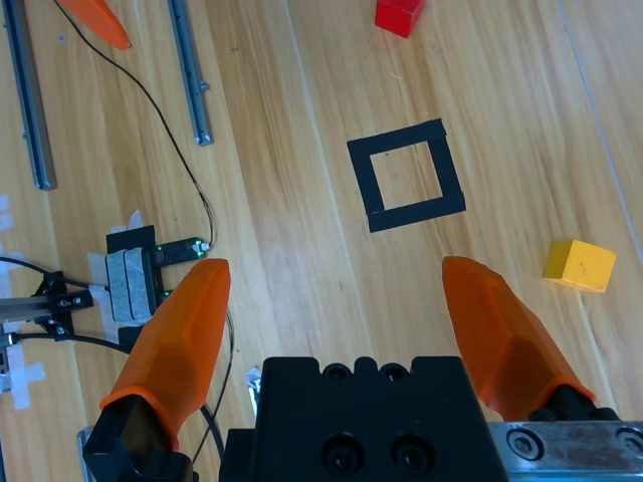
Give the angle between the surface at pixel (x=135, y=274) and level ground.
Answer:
0 degrees.
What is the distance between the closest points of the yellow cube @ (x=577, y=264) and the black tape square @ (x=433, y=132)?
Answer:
8.9 cm.
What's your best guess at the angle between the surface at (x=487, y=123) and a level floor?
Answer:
0 degrees.
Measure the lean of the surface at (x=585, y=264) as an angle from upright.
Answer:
89 degrees.
